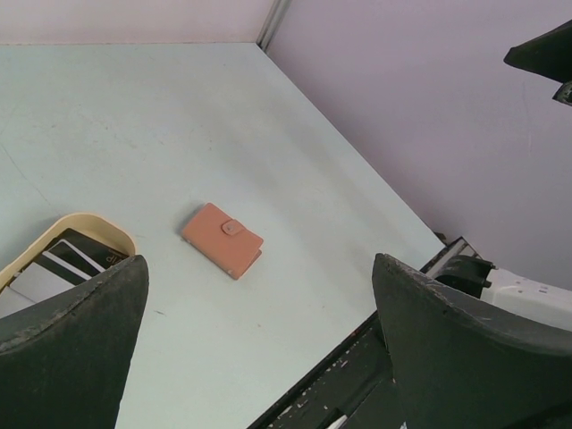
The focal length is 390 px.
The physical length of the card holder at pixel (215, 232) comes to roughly 4.3 inches.
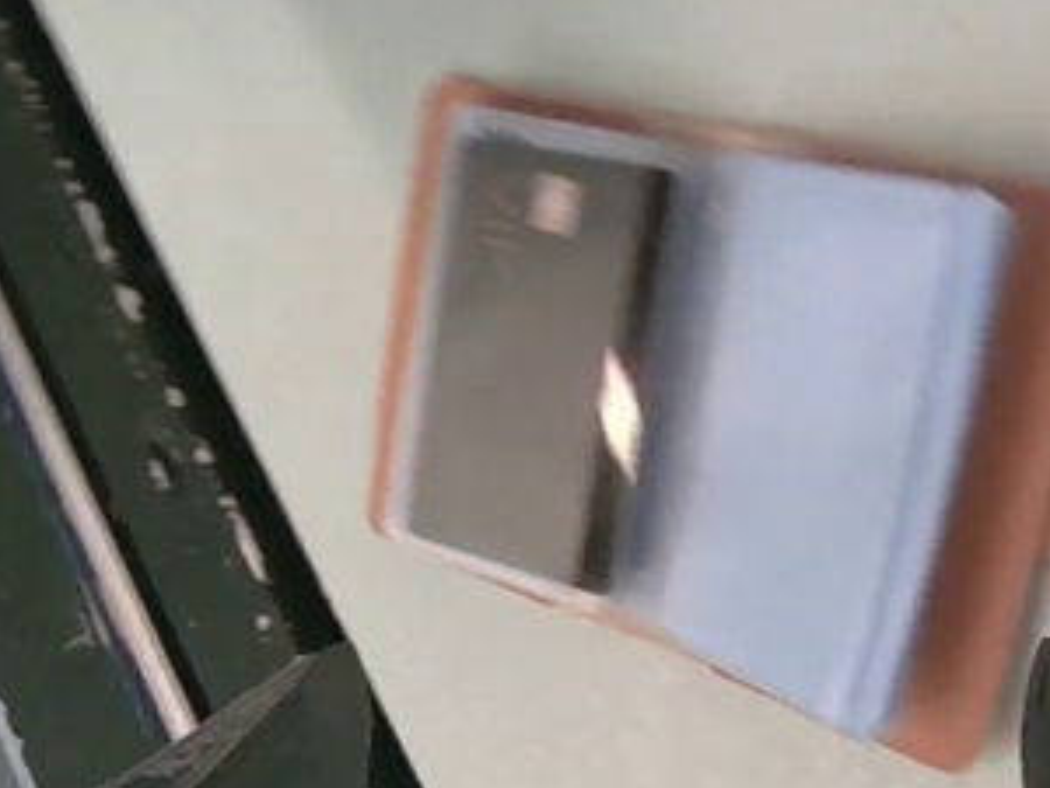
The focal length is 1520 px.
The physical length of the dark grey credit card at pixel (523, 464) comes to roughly 3.3 inches.
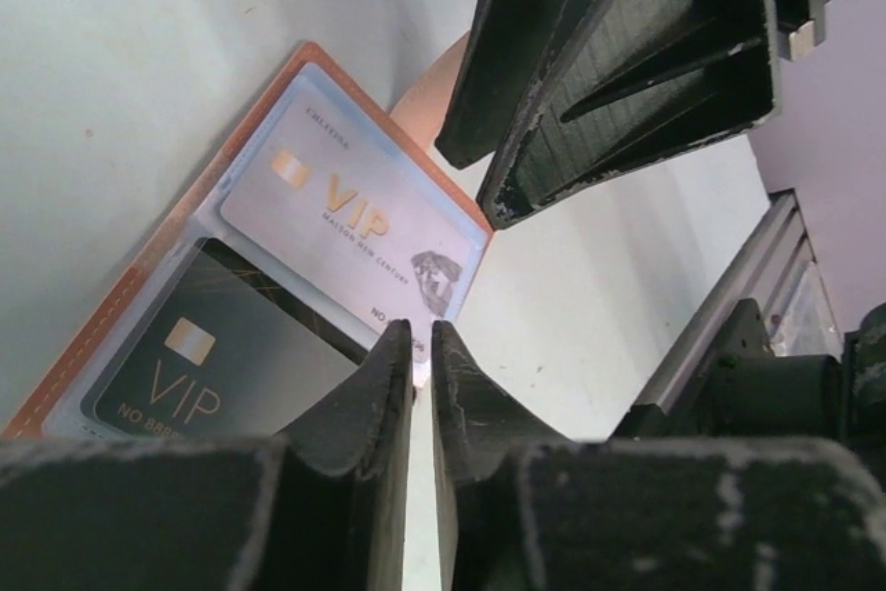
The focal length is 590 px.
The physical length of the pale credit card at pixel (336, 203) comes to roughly 3.7 inches.
